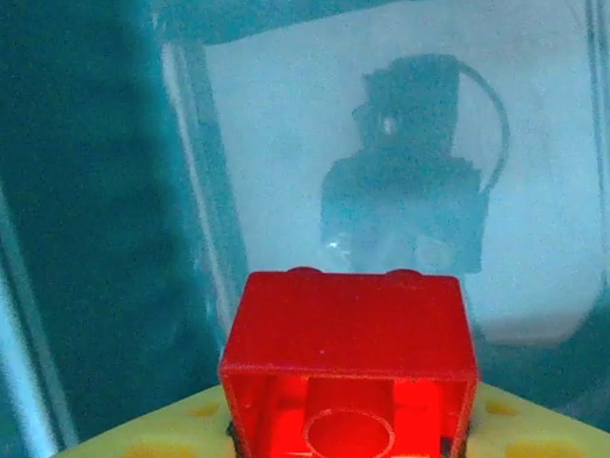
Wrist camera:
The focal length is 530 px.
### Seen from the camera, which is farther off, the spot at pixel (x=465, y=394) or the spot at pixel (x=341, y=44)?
It would be the spot at pixel (x=341, y=44).

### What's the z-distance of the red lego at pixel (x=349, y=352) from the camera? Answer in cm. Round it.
It's about 7 cm away.

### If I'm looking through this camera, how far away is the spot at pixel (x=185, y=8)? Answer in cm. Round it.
Roughly 15 cm.

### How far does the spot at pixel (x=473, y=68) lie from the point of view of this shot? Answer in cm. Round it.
Around 14 cm.

